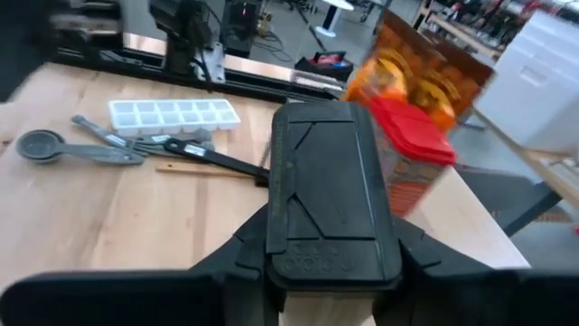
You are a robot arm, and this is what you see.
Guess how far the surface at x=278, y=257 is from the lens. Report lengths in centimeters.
6.5 cm
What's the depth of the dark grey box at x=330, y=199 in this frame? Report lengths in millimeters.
71 mm
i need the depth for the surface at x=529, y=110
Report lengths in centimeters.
90.0 cm
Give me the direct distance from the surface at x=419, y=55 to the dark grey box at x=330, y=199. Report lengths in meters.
0.204 m
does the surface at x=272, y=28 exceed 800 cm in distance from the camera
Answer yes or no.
no
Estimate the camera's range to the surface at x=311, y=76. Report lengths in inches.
29.3 in
